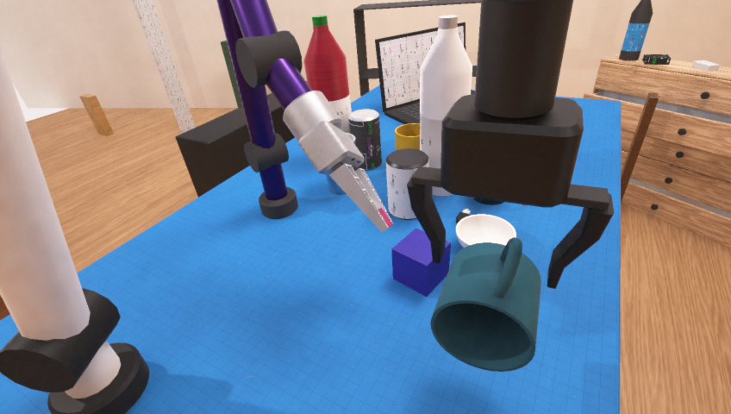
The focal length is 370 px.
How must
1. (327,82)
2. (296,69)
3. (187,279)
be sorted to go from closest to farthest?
(296,69)
(187,279)
(327,82)

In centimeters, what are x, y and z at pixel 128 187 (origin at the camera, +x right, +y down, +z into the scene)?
(-151.0, -12.4, 238.2)

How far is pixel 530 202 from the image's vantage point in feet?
0.778

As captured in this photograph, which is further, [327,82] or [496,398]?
[327,82]

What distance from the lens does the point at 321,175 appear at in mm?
841

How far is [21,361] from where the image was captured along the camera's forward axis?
13.42 inches

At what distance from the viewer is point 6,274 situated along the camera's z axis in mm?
295

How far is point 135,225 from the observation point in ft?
6.590

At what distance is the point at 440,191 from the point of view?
727mm

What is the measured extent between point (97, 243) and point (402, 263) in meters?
1.973

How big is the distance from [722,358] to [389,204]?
48.76 inches

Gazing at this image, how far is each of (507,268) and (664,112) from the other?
5.596ft

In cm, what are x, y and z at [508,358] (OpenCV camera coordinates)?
(12.6, 13.3, 32.8)

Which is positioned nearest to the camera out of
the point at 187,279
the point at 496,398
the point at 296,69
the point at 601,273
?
the point at 496,398

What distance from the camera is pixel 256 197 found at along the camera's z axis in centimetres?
78.1

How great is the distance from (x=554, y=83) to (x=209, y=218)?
667 mm

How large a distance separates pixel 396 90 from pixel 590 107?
1.816 feet

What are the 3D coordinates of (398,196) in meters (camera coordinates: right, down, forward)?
(0.058, -0.019, 0.648)

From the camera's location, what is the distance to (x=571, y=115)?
0.222m

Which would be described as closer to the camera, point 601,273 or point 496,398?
point 496,398

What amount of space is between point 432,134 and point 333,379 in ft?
1.434

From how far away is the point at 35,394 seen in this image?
0.442m

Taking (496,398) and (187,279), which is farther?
(187,279)
